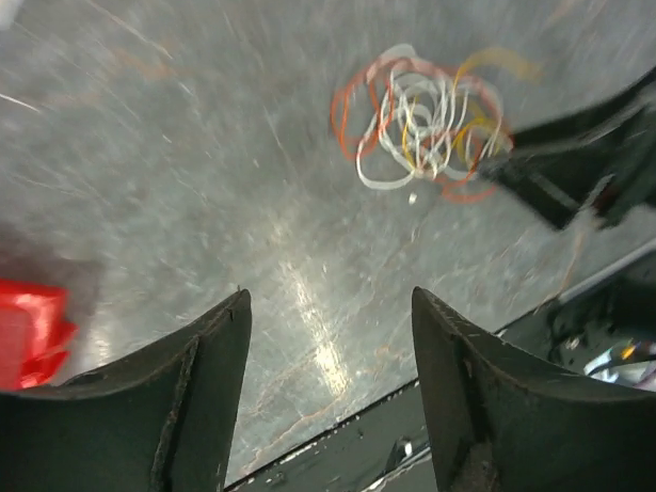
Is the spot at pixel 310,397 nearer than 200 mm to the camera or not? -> No.
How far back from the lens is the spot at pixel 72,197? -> Approx. 268 mm.
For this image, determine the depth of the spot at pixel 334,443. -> Approx. 340 mm.
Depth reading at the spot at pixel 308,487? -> Approx. 333 mm.
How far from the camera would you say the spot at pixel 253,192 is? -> Approx. 309 mm.
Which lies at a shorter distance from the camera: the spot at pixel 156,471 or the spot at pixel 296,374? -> The spot at pixel 156,471.
